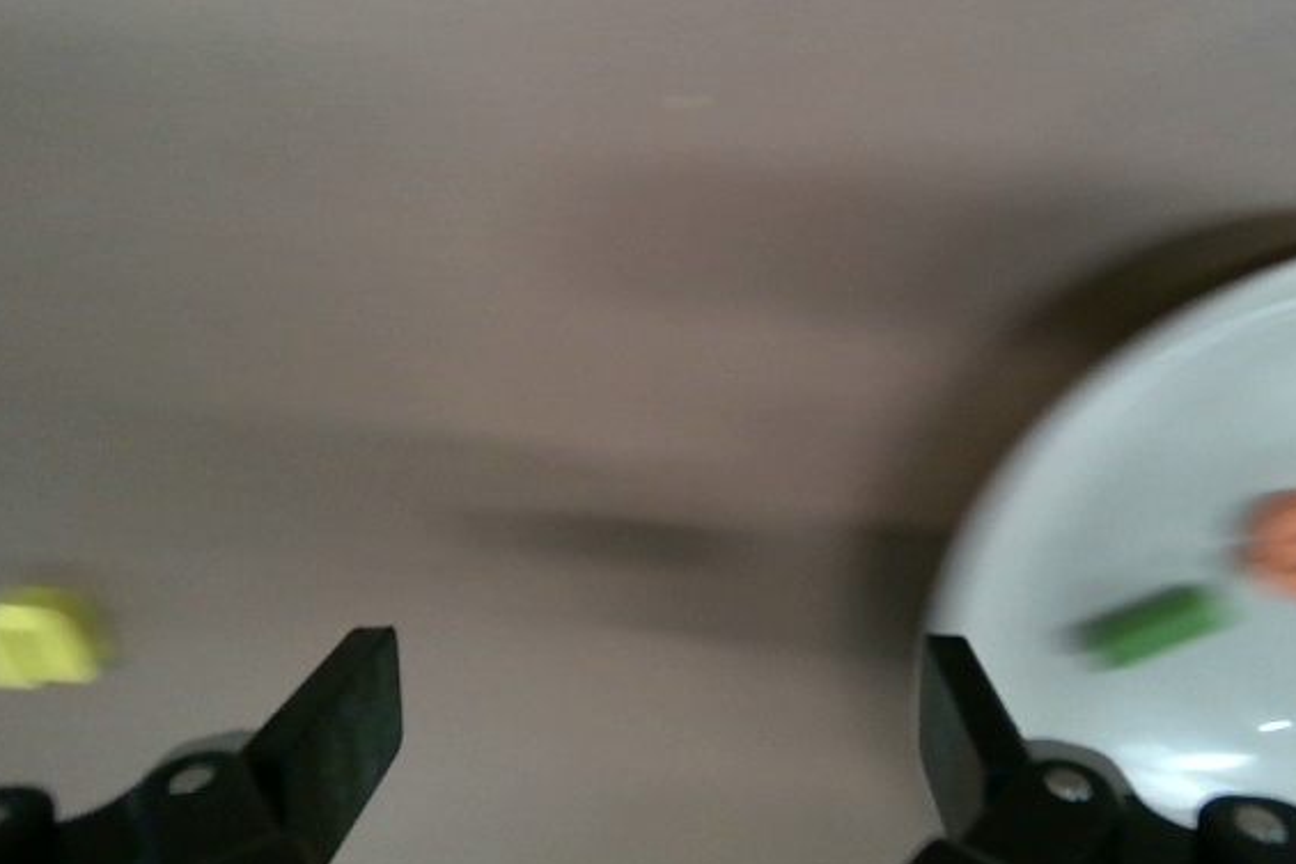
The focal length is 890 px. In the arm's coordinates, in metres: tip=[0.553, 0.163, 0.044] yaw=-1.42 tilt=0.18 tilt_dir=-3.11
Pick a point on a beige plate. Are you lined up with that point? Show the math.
Beige plate: at (1088, 468)
Where the gripper would land: (682, 523)
Offset right in the image ≈ 0.090 m
Offset up in the image ≈ 0.019 m
Image right, in the arm's axes = (cos(yaw), sin(yaw)) = (cos(-1.42), sin(-1.42)) = (0.150, -0.989)
Image up, in the arm's axes = (-sin(yaw), cos(yaw)) = (0.989, 0.150)
Move = offset right · image right + offset up · image up = 0.090 · (0.150, -0.989) + 0.019 · (0.989, 0.150) = (0.032, -0.086) m
New position = tip + move = (0.553, 0.163) + (0.032, -0.086) = (0.585, 0.077) m
Distance to move = √(0.032² + (-0.086)²) = 0.092 m
Lined up (within 0.02 m)? 0.092 ≥ 0.02, so no
